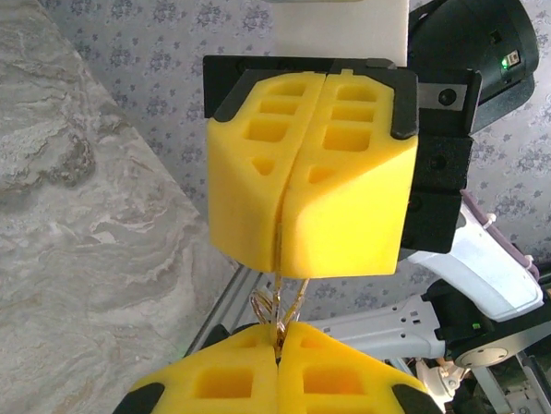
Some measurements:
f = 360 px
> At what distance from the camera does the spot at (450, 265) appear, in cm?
30.6
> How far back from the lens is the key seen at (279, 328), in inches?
3.3
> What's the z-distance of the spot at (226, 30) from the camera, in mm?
647
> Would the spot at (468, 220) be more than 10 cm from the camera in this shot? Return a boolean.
true
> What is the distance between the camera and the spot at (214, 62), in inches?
5.3
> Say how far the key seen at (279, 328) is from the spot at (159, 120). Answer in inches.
28.6
